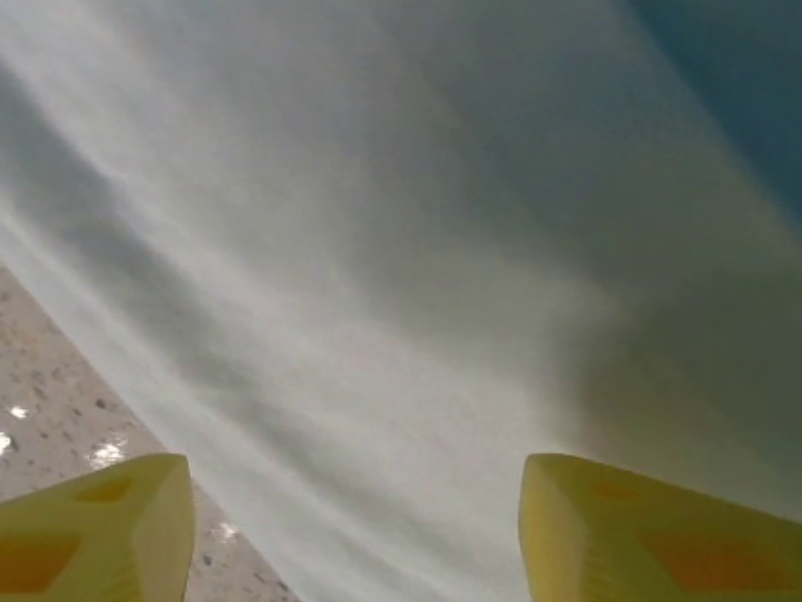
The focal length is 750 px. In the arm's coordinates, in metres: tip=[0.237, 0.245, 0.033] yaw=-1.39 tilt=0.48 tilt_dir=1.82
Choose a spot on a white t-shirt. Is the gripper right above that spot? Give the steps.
White t-shirt: at (360, 128)
Where the gripper would land: (426, 377)
Offset right in the image ~ -0.010 m
Offset up in the image ~ 0.038 m
Image right, in the arm's axes = (cos(yaw), sin(yaw)) = (cos(-1.39), sin(-1.39)) = (0.180, -0.984)
Image up, in the arm's axes = (-sin(yaw), cos(yaw)) = (0.984, 0.180)
Move = offset right * image right + offset up * image up = -0.010 * (0.180, -0.984) + 0.038 * (0.984, 0.180) = (0.036, 0.017) m
Goal = tip + move = (0.237, 0.245) + (0.036, 0.017) = (0.273, 0.262) m
Length of the move = sqrt(0.036**2 + 0.017**2) = 0.040 m
Lined up (within 0.02 m)? 0.040 >= 0.02, so no
